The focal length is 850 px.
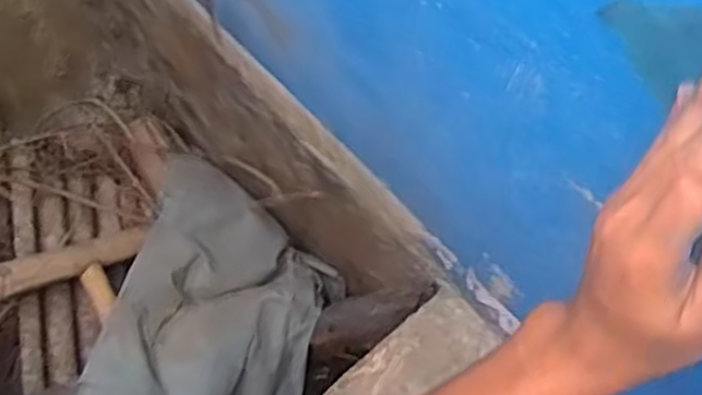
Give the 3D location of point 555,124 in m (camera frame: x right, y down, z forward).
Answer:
(0.122, -0.044, 0.500)

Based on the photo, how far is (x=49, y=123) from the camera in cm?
143.5

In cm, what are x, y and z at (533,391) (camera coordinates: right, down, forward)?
(8.9, 9.3, 41.2)

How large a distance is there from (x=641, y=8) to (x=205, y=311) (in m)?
0.95

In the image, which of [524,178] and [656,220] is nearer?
[656,220]

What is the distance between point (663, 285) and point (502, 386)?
0.10m

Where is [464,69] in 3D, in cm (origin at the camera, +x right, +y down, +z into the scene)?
(7.6, -8.5, 55.5)

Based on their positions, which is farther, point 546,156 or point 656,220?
point 546,156

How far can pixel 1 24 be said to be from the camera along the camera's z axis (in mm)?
1218

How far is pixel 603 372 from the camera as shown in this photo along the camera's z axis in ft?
1.32

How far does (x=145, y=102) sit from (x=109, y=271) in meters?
0.36

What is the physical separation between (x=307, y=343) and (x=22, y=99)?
593 millimetres

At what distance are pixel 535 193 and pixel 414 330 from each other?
1.179 ft

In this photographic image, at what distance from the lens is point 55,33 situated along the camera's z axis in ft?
4.35

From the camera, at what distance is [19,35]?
1.26 metres

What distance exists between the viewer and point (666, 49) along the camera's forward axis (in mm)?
367

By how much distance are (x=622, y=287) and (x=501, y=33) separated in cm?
18.1

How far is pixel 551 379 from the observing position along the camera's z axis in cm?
41.0

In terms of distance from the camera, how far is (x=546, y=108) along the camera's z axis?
1.625ft

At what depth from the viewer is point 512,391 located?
0.41 meters
